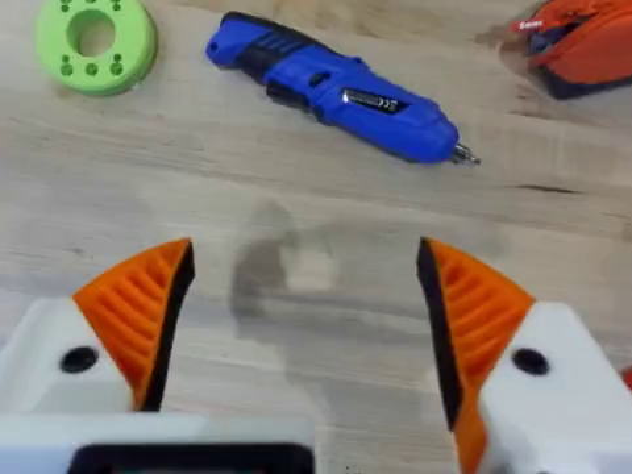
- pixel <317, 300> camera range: 0.396 m
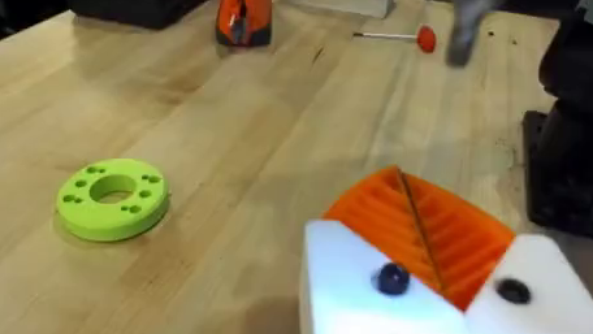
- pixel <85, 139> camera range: 0.484 m
